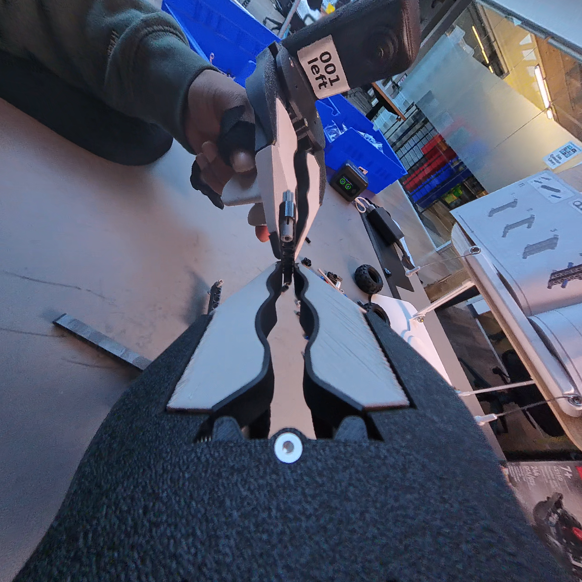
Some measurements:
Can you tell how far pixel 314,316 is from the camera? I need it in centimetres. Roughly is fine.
10 cm
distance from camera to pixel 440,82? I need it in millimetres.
4420 mm
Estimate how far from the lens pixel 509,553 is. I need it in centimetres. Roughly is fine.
4 cm
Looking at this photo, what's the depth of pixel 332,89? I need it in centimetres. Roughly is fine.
20 cm
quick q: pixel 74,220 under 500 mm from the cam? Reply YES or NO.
YES
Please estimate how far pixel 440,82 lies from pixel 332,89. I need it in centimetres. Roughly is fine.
616 cm
